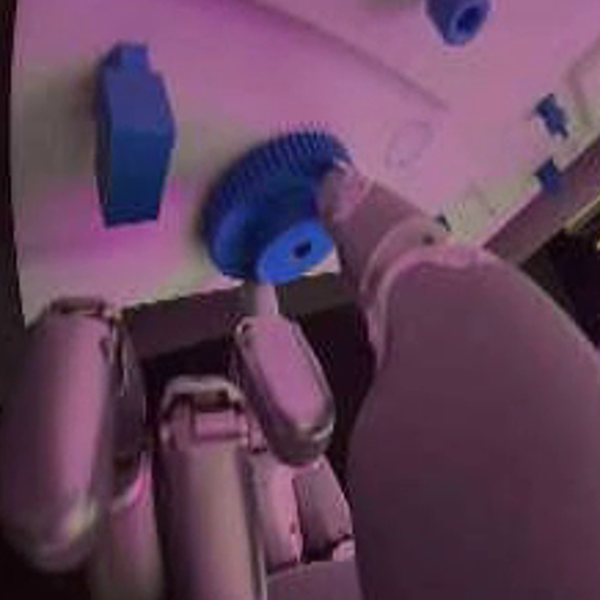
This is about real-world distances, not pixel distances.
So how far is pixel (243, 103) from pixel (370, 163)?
Straight line: 7.0 centimetres.

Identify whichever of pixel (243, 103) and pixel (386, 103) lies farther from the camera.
Pixel (386, 103).

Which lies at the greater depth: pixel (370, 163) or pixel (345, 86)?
Pixel (370, 163), I'd say.

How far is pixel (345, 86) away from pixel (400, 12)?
~3.3 centimetres

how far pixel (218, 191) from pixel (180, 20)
Close to 5.3 centimetres.

